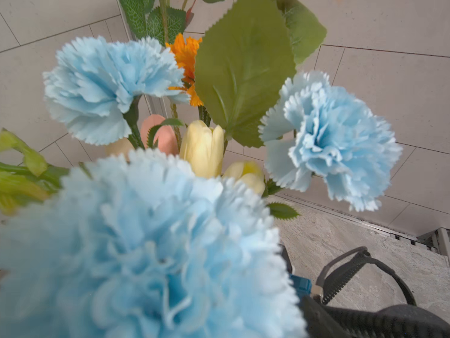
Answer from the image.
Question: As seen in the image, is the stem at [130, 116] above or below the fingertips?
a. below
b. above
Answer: b

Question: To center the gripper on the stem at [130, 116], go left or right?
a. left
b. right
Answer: a

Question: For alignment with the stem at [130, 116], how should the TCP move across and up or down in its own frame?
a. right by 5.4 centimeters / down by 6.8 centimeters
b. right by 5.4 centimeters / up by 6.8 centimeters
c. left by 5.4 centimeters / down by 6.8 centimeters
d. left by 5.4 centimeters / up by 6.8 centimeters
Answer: d

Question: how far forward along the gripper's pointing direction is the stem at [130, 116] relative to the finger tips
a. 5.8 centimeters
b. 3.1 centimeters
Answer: a

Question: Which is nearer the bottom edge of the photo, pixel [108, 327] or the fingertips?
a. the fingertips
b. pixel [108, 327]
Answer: b

